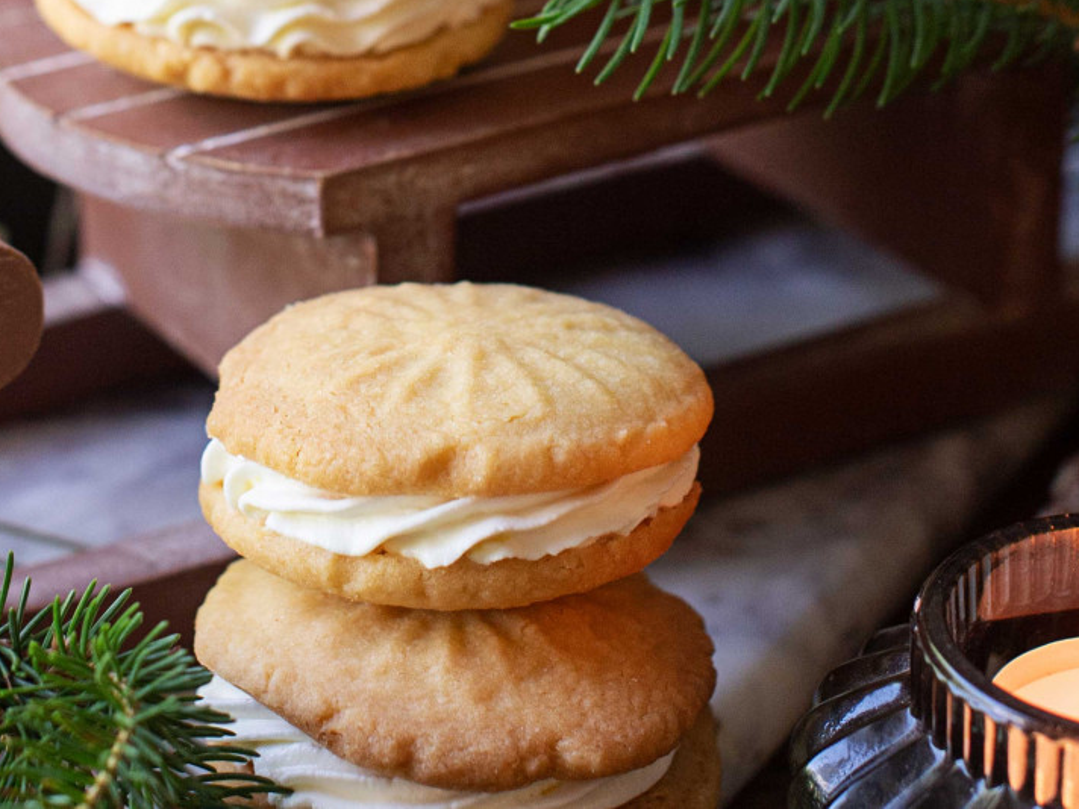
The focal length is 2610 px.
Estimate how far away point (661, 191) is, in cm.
50.2
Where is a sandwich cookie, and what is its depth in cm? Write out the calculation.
Pixel: (452, 447)
Endpoints: (205, 455), (700, 435)
Apparent span = sqrt((700 - 205)**2 + (455 - 435)**2) = 495 px
Physical span ~ 5.9 cm
Distance from the camera = focal length * physical span / apparent span = 2610 * 5.9 / 495 = 31.1 cm
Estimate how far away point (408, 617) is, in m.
0.314
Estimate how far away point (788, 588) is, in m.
0.388
